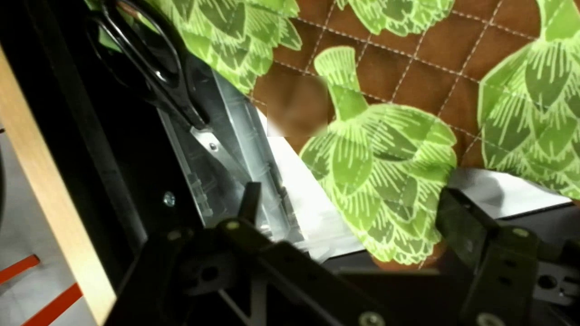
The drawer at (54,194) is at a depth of 0.151 metres.
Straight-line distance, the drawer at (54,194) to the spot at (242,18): 0.117 metres.
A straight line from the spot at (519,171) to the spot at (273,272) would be 0.125 metres long.
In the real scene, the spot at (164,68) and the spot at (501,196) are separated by 0.185 metres, point to point.
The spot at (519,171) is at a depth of 0.148 metres.
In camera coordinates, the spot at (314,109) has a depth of 0.164 metres.
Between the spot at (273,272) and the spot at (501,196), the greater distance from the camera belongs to the spot at (501,196).
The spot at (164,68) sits 0.172 metres from the camera.
